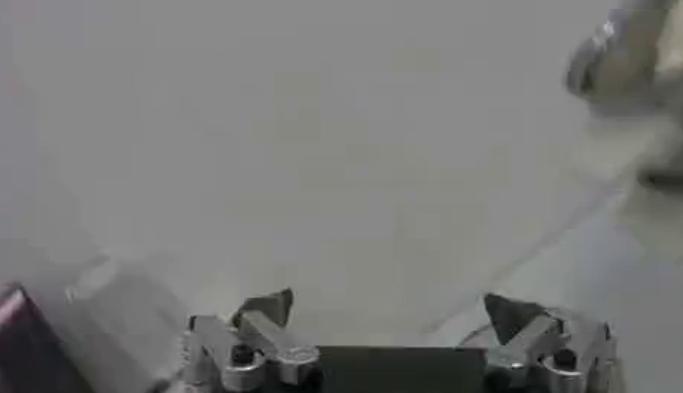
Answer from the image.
Operator: I'd like to know the distance between pixel (91, 182) and pixel (372, 213). [mm]
Robot: 418
Operator: From where the camera stands, is pixel (173, 215) or pixel (625, 358) closer?
Robot: pixel (625, 358)
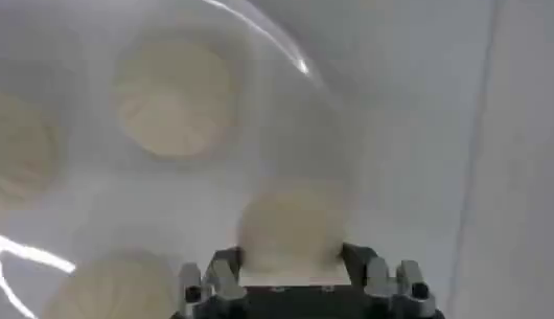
Operator: I'd like to know the distance between pixel (147, 155) and pixel (264, 278). [mm]
Robot: 118
Operator: From where the camera stands, is pixel (21, 183) or pixel (352, 218) closer?
Robot: pixel (21, 183)
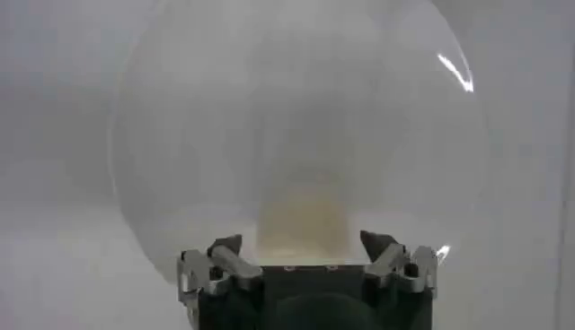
Operator: I'd like to know the distance between pixel (28, 201) and pixel (15, 124). [mm]
Robot: 58
Operator: From where the camera stands, is pixel (57, 39) or pixel (509, 132) closer?
Robot: pixel (57, 39)
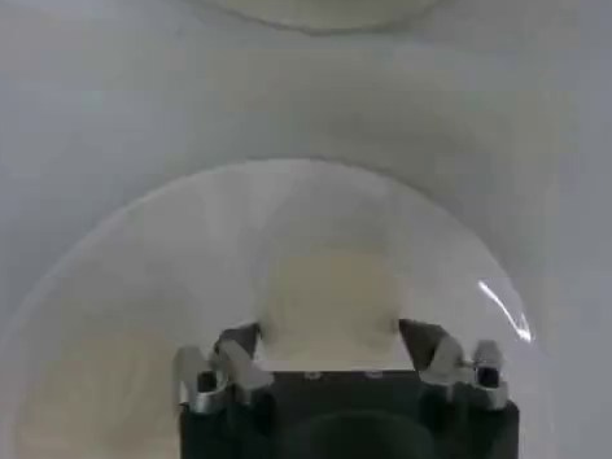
Operator: I'd like to know the distance between pixel (97, 368) and pixel (121, 43). [mm]
Robot: 176
